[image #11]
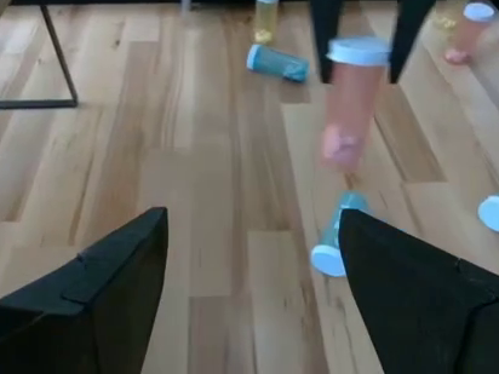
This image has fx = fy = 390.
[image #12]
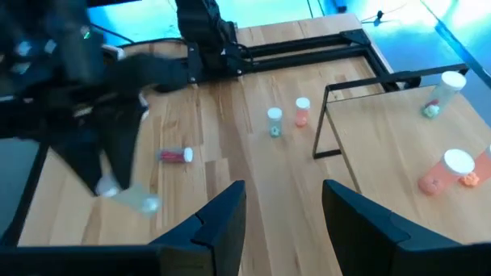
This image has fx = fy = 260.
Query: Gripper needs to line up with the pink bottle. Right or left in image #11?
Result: right
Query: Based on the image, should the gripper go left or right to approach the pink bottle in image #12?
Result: right
